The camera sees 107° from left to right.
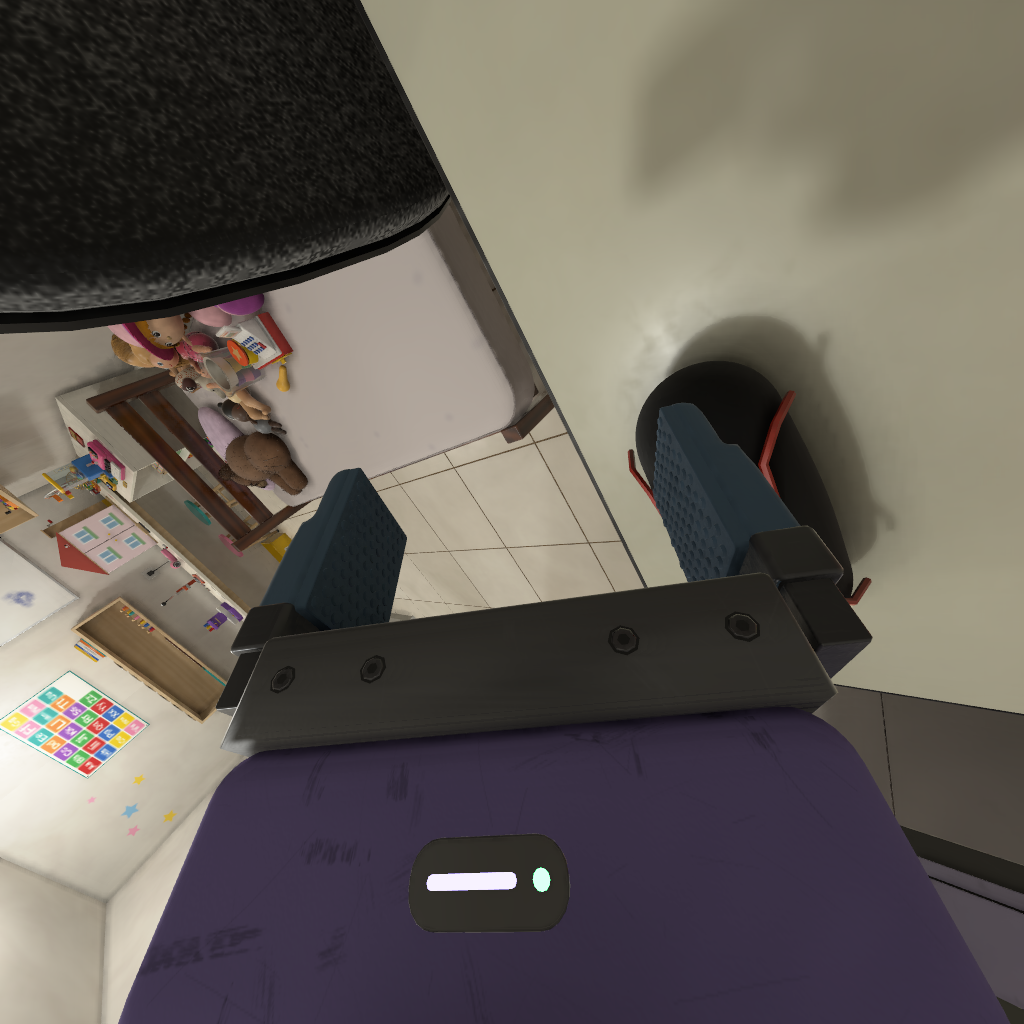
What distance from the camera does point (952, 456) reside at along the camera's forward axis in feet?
0.69

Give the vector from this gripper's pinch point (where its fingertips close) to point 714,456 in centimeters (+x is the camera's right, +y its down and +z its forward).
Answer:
(4.8, -0.3, -4.0)

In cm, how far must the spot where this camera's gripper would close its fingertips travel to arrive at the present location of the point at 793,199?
20.2

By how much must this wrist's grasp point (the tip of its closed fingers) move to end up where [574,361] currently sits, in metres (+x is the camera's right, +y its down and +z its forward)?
(0.047, -0.105, 0.159)

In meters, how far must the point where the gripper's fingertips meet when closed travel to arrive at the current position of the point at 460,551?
2.00

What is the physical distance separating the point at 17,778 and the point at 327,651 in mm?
4645

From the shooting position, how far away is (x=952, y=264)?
17.0cm

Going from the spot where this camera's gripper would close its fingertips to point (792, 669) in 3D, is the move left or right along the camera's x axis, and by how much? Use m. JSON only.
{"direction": "right", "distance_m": 0.038}

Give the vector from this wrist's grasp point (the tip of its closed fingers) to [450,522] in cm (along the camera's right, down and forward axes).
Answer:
(-32.0, 6.5, 183.0)

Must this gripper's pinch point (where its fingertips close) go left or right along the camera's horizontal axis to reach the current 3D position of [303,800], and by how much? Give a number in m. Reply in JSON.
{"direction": "left", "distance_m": 0.031}

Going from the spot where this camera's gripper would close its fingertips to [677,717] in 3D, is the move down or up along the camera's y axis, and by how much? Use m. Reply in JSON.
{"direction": "down", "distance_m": 0.040}

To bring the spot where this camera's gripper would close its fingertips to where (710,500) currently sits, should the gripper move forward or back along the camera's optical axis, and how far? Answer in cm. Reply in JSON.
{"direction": "back", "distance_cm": 4.7}

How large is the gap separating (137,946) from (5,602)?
8.039ft

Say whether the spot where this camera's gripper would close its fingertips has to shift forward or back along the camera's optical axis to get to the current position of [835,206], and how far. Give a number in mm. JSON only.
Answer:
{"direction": "forward", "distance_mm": 46}

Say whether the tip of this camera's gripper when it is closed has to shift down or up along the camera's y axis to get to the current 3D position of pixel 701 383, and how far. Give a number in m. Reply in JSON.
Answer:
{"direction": "up", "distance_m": 0.059}

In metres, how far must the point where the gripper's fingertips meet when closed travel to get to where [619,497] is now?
0.24

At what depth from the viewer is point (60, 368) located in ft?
5.19

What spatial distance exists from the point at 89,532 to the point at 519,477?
3439 millimetres

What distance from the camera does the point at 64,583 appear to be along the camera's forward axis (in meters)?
2.88

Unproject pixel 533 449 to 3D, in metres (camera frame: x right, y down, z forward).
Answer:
(0.078, -0.225, 1.360)
